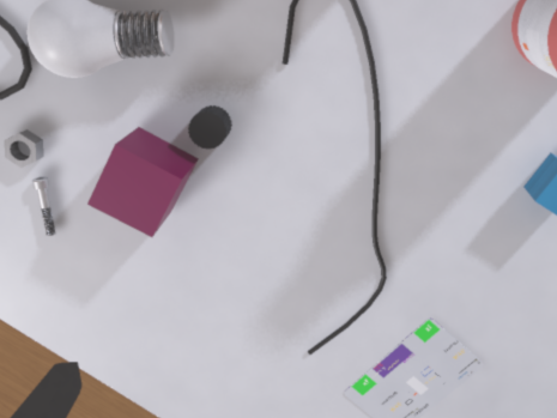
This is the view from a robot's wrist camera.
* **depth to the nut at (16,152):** 15.8 in.
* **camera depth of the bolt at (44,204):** 16.1 in.
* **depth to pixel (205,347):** 17.5 in.
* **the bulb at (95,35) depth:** 13.2 in.
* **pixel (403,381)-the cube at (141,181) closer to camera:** The cube at (141,181).
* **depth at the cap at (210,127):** 14.4 in.
